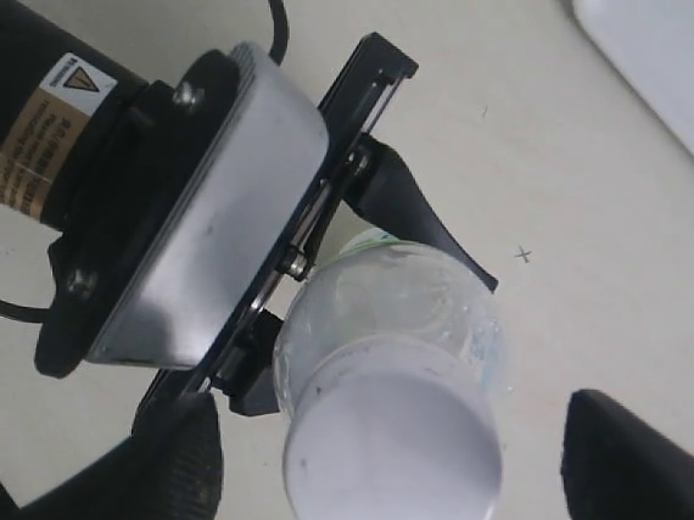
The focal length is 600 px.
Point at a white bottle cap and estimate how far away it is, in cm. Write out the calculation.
Position in the image: (393, 468)
Edges: (292, 422), (498, 491)
Size in the image = √((498 − 292)² + (491 − 422)²) = 217 px
Real size ≈ 3.9 cm
Depth = focal length × real size ÷ size in the image = 600 × 3.9 ÷ 217 = 10.8 cm
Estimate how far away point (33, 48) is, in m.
0.172
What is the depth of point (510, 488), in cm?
33.3
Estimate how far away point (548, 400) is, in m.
0.333
